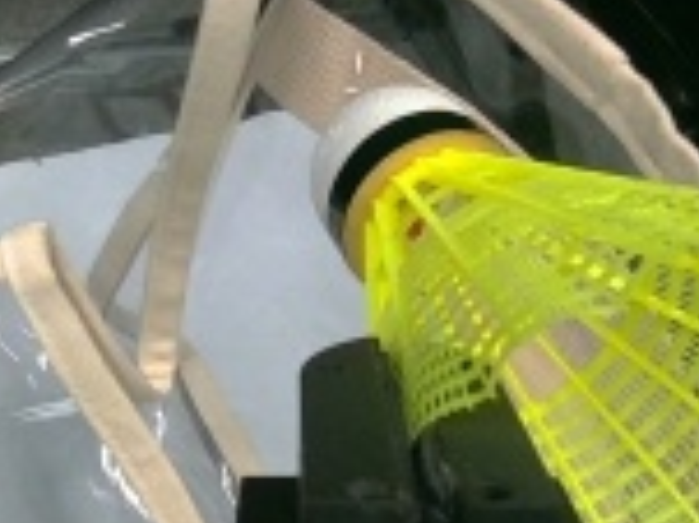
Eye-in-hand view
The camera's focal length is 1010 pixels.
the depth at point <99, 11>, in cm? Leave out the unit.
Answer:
22
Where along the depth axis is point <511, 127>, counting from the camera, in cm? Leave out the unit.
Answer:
23
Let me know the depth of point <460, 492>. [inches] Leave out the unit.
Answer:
3
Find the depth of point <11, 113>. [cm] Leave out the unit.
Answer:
22
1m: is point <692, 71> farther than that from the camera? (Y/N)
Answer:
Y
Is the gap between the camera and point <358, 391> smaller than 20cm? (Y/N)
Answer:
Y
